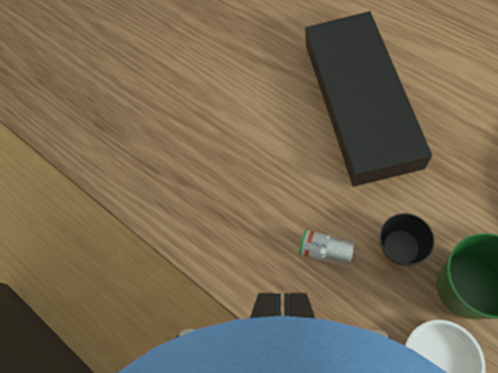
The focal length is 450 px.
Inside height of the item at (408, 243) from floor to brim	3.2 centimetres
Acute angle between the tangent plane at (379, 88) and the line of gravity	90 degrees
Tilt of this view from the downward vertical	24 degrees
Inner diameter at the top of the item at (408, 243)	4.7 centimetres
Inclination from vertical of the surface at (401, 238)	89 degrees
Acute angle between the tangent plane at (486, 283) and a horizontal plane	0 degrees
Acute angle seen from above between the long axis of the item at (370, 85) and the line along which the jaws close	77 degrees
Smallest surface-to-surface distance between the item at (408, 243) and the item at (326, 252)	2.4 centimetres
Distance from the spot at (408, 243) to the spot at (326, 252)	8.5 centimetres
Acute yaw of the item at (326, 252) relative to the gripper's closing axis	16 degrees
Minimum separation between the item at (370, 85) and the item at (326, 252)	6.2 centimetres
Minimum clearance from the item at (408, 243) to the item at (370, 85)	5.1 centimetres
